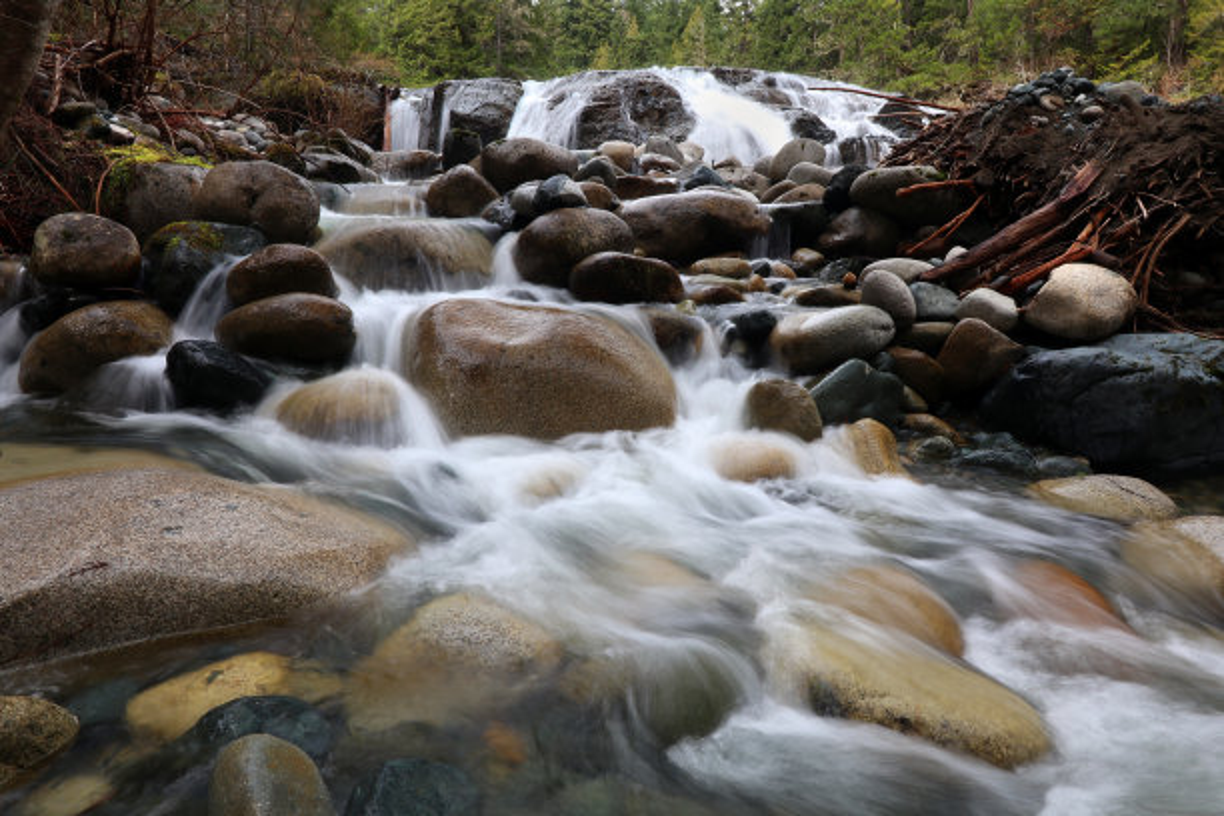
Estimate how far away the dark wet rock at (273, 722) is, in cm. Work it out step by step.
Endpoints: (196, 722), (335, 734)
Physical size ≈ 36.9 cm
Size in pixels = √((335 − 196)² + (734 − 722)²) = 140 px
Focal length ≈ 650 px
Distance = focal length × physical size ÷ size in pixels = 650 × 36.9 ÷ 140 = 171.3 cm
